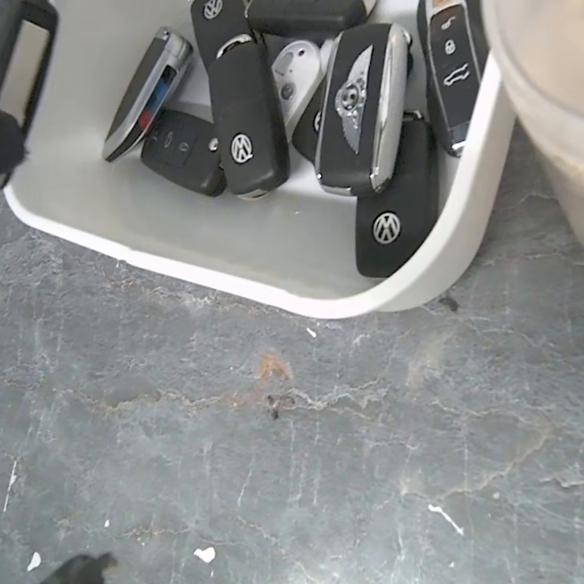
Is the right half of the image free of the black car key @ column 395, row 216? No
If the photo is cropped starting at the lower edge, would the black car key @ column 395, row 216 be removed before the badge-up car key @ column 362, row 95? Yes
